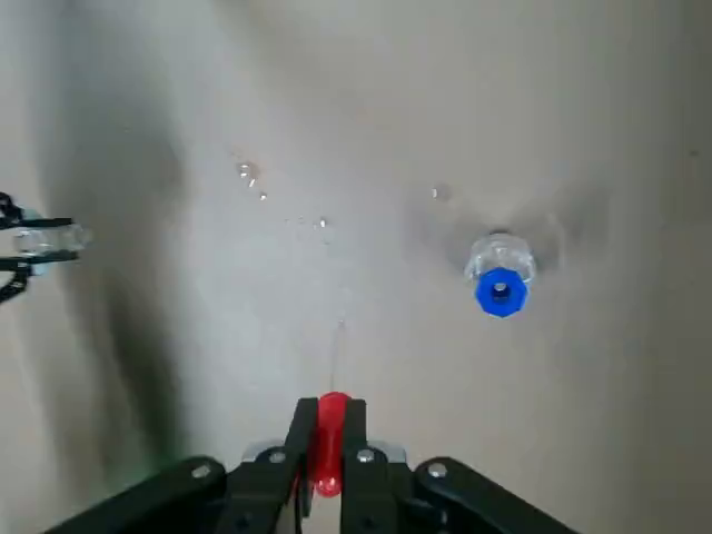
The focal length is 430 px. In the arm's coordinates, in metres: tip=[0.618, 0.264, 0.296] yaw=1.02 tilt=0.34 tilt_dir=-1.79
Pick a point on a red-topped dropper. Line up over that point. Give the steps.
Red-topped dropper: at (327, 442)
Where the gripper would land: (444, 261)
Offset right in the picture ≈ 0.005 m, ignoring height (the point only appears left of the landing spot because of the viewpoint)
Offset up in the picture ≈ 0.004 m
Picture right, in the arm's axes = (cos(yaw), sin(yaw)) = (cos(1.02), sin(1.02)) = (0.523, 0.852)
Picture up, in the arm's axes = (-sin(yaw), cos(yaw)) = (-0.852, 0.523)
Move = offset right · picture right + offset up · picture up = 0.005 · (0.523, 0.852) + 0.004 · (-0.852, 0.523) = (-0.001, 0.006) m
Target = tip + move = (0.618, 0.264) + (-0.001, 0.006) = (0.617, 0.270) m
Distance to move = √((-0.001)² + 0.006²) = 0.006 m
Lined up already (within 0.02 m)? 0.006 < 0.02, so yes
